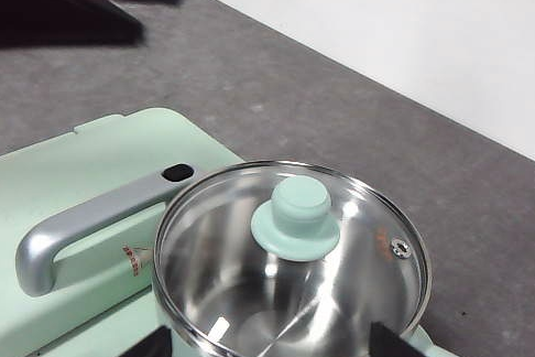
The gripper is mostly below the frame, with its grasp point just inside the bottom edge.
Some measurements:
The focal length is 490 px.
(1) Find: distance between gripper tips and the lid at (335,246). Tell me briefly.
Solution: Close to 15.2 cm.
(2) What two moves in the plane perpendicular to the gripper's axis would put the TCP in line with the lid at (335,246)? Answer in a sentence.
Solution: It's 3.5 cm to the right and 3.8 cm down in the gripper's frame.
